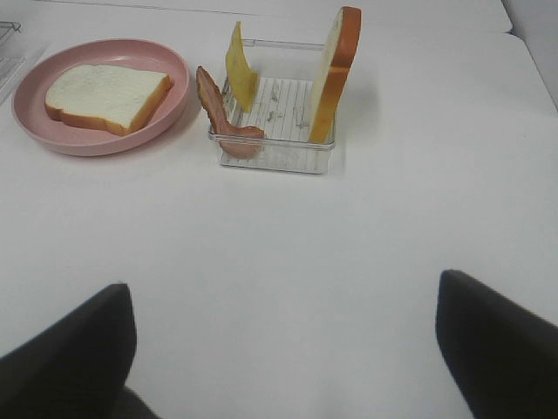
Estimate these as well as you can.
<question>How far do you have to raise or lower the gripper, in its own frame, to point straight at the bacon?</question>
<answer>up by 0.5 centimeters</answer>
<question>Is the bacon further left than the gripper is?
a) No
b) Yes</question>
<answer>b</answer>
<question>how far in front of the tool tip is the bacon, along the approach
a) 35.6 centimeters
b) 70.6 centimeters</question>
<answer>a</answer>
